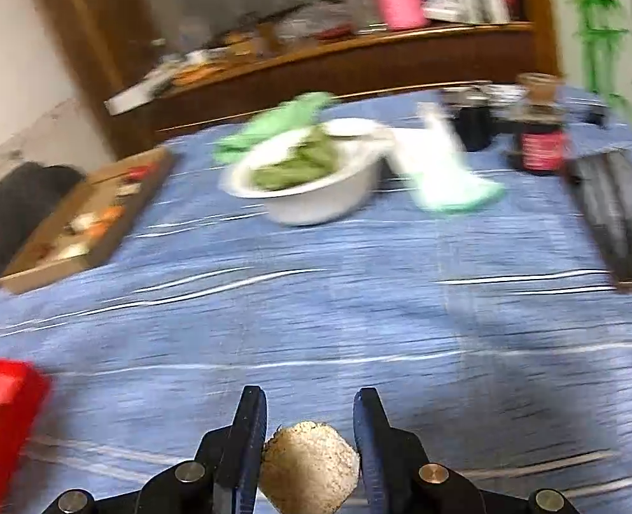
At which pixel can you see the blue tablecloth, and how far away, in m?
(375, 315), 0.238 m

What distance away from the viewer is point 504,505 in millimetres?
65

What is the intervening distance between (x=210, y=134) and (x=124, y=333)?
45.9 centimetres

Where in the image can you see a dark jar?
(541, 137)

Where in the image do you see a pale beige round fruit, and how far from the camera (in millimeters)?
[308, 472], 96 millimeters

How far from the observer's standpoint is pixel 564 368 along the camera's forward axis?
0.539ft

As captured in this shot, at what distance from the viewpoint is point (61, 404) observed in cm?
26.0

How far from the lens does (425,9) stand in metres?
0.622

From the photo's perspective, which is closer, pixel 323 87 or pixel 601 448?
pixel 601 448

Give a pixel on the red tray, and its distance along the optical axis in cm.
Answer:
(16,399), 23.8 cm

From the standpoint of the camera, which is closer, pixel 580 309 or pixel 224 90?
pixel 580 309

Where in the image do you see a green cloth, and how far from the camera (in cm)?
(275,125), 53.5 cm

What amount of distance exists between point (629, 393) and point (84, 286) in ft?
1.611

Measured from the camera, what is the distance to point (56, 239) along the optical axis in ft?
1.804

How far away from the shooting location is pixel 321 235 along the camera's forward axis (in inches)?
12.44

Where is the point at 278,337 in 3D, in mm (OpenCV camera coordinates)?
(-25, 53, 254)

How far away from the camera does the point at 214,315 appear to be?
28.8cm

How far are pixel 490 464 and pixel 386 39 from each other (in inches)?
27.86

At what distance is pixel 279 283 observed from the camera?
0.289 m

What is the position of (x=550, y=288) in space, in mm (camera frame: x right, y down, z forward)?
(149, 17, 216)

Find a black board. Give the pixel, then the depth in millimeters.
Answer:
(629, 213), 221 millimeters

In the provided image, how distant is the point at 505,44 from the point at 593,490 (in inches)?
27.44

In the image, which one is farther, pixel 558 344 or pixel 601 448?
pixel 558 344
